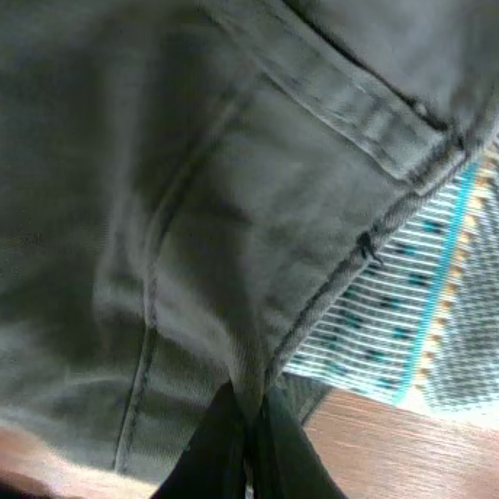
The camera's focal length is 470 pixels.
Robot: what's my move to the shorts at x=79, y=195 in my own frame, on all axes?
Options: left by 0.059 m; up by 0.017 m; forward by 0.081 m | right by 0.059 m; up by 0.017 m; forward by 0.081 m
left by 0.059 m; up by 0.017 m; forward by 0.081 m
